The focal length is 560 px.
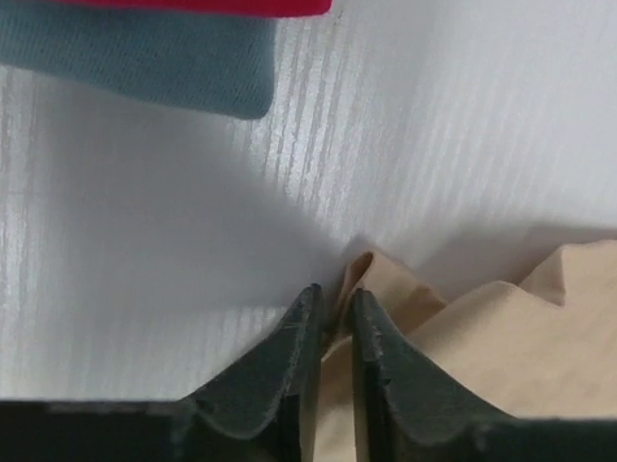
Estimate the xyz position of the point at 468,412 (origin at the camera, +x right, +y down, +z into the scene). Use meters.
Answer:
(0.022, 0.024, 0.074)

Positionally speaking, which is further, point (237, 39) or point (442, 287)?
point (442, 287)

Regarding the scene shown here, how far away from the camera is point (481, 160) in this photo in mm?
153

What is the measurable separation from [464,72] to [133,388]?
117mm

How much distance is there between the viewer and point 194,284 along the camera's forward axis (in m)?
0.140

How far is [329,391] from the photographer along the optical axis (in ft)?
0.551

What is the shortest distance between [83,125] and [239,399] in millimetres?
69

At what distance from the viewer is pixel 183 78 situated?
9.4cm

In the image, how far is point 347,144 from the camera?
0.450 ft

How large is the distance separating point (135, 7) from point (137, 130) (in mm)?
46

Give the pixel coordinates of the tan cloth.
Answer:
[372,279]

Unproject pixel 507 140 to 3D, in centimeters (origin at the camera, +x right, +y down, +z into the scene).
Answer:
(5.5, -2.5, 15.3)

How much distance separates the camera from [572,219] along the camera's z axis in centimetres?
17.5

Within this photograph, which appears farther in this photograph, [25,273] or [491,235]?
[491,235]

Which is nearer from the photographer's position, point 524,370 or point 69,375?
point 69,375

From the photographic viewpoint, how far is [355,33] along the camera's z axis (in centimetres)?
12.6

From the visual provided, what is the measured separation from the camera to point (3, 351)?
0.432ft

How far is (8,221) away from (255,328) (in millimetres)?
65
